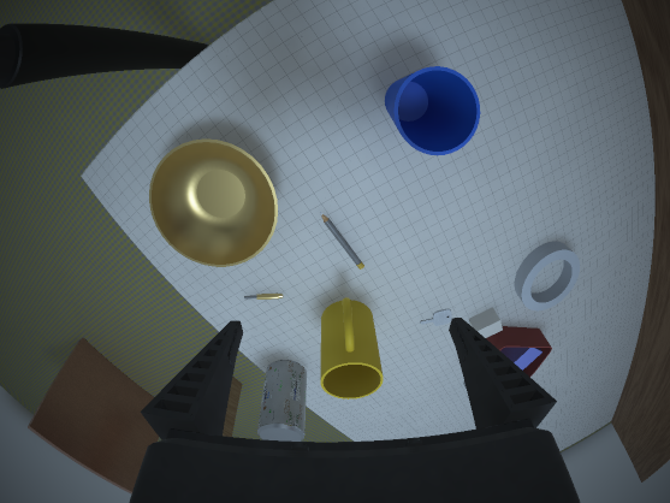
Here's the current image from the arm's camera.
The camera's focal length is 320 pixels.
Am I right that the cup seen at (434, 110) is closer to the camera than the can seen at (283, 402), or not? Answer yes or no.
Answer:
yes
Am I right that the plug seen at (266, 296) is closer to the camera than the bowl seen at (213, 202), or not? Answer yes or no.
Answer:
no
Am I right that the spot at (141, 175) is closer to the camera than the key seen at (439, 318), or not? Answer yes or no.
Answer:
yes
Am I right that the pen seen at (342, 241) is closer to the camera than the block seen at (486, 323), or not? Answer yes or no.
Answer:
yes
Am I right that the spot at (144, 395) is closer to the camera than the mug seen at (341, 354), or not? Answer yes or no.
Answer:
no
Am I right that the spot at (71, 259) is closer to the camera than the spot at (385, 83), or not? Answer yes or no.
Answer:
no
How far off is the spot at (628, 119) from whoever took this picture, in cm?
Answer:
It's roughly 29.0 centimetres from the lens.
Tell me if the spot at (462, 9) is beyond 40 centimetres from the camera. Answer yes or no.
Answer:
no
